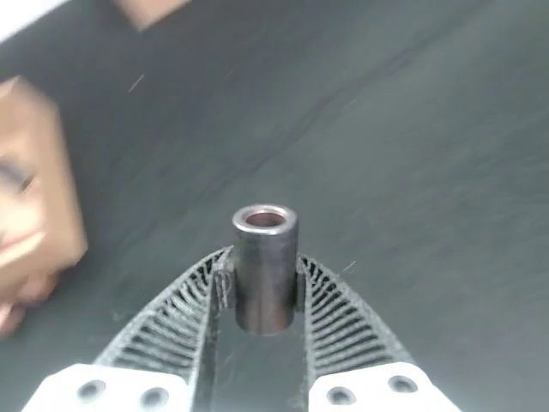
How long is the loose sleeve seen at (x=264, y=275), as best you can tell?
About 4.3 cm.

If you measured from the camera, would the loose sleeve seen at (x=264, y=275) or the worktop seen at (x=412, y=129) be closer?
The loose sleeve.

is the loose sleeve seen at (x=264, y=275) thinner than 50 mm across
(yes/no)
Yes.

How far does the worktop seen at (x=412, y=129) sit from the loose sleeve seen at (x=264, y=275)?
About 21.5 cm.

